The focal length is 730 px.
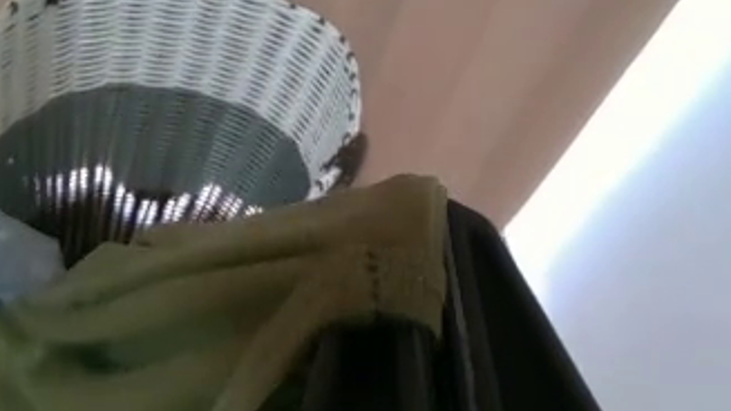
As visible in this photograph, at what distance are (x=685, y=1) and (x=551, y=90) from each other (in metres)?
0.203

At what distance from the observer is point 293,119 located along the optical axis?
2.879 feet

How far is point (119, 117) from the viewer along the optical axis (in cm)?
84.3

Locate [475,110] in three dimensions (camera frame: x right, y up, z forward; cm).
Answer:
(15.9, 13.4, 105.2)

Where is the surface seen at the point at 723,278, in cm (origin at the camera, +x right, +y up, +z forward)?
(41.5, -8.4, 83.0)

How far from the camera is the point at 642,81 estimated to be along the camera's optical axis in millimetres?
1010

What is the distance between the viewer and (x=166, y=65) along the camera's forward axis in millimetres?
829

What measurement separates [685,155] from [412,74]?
1.205ft

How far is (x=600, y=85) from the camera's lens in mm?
1029

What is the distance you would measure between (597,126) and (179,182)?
600 mm

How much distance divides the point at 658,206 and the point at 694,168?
69 millimetres

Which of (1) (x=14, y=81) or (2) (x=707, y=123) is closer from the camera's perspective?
(1) (x=14, y=81)

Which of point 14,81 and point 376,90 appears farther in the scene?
point 376,90

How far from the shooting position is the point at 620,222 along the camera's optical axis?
101.4cm

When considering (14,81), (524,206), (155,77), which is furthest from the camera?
(524,206)

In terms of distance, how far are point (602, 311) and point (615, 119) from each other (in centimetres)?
27.9

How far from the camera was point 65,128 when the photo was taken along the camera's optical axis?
31.10 inches

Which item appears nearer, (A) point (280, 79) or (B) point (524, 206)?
(A) point (280, 79)

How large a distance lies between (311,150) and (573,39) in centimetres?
39.0

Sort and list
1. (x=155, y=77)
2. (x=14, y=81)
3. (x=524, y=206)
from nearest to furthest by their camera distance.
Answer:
(x=14, y=81)
(x=155, y=77)
(x=524, y=206)

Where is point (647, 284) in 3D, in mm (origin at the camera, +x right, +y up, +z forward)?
(370, -104, 943)

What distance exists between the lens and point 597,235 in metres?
1.056

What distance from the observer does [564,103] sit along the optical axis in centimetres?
105.5
